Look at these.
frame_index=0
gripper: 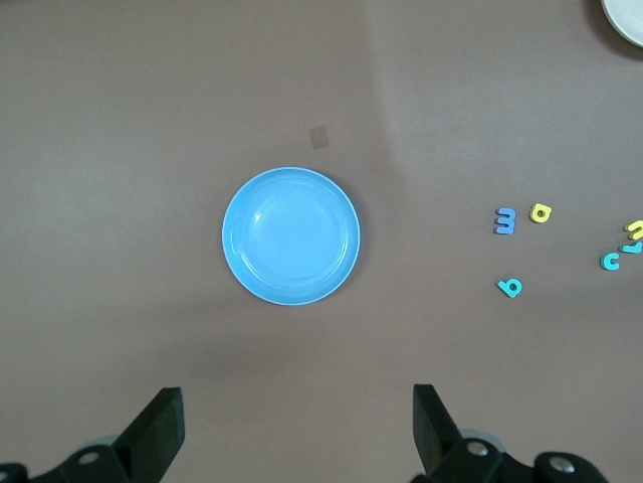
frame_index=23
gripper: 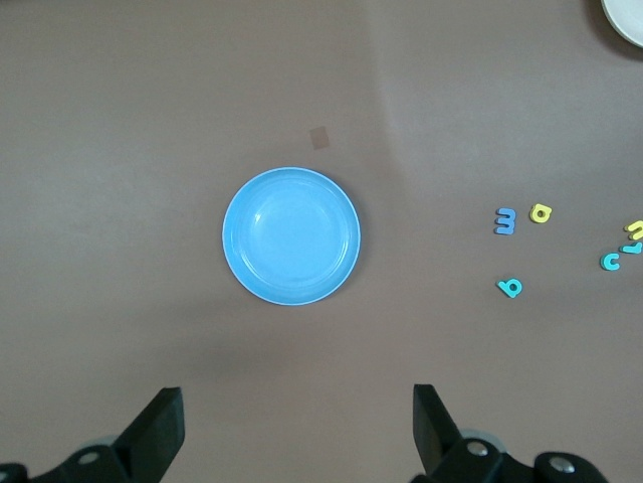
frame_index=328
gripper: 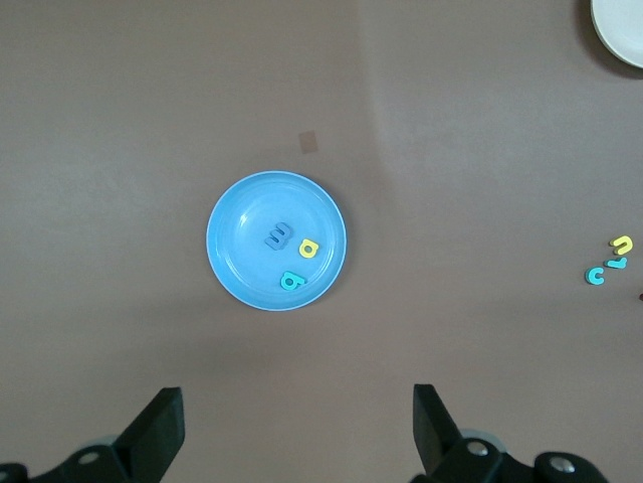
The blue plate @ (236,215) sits 0.56 m from the camera.
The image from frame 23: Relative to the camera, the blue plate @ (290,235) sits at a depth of 0.57 m.
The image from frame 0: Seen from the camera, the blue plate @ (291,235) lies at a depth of 0.57 m.
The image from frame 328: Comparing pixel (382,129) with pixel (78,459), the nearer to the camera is pixel (78,459).
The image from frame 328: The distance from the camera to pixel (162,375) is 0.59 m.
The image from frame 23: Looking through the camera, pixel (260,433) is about 0.61 m away.
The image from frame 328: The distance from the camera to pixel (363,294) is 0.57 m.
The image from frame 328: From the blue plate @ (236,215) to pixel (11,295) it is 0.37 m.
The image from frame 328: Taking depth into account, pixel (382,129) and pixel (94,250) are 0.46 m apart.
